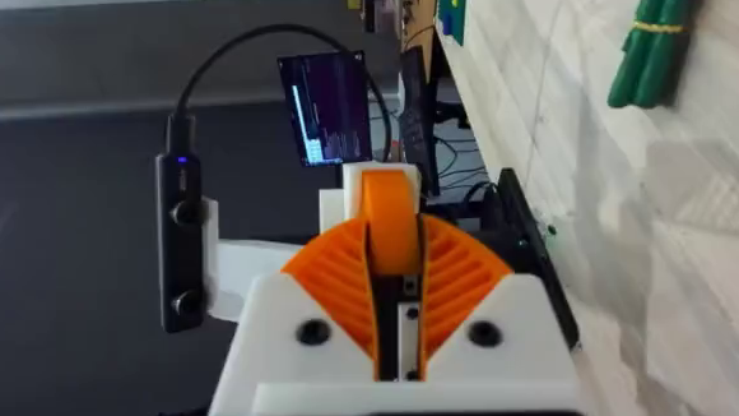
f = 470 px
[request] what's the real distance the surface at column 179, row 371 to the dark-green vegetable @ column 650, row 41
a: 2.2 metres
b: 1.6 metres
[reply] a
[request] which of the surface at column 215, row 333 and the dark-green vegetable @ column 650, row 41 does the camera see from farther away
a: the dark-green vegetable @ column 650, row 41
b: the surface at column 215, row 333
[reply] b
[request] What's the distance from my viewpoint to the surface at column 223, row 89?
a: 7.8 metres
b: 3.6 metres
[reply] b
